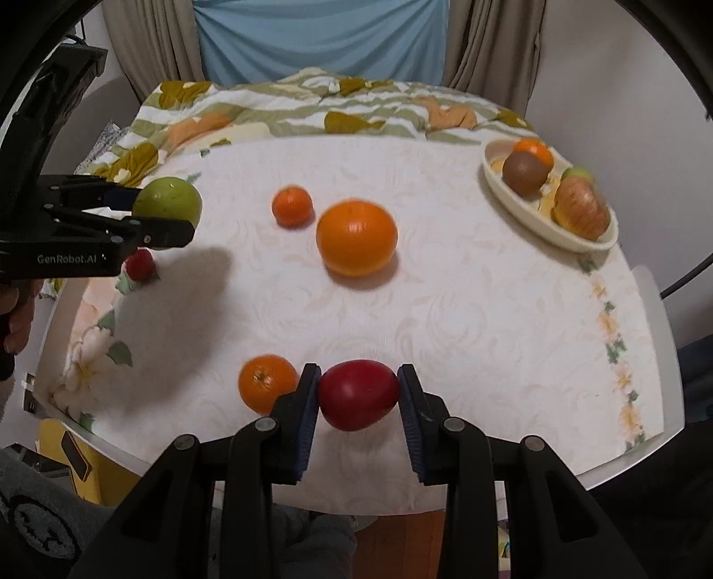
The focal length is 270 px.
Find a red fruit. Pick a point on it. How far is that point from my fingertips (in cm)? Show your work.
Where the fingertips would meet: at (359, 380), depth ≈ 12.9 cm
Red fruit: at (357, 393), depth ≈ 10.1 cm
Forward = object depth − fingertip depth = 10.1 − 12.9 = -2.8 cm
Right of the fingertips ≈ -0.1 cm
Down from the fingertips ≈ -0.3 cm
Distance = √(forward² + right² + down²) = √((-2.8)² + (-0.1)² + (-0.3)²) = 2.8 cm
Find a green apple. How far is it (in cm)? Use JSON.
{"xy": [169, 197], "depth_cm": 13.9}
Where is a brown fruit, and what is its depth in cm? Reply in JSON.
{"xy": [526, 173], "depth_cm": 23.1}
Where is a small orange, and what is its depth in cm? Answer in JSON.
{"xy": [268, 377], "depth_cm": 14.2}
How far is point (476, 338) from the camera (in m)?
0.183
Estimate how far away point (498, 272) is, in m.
0.212
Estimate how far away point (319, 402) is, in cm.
10.6
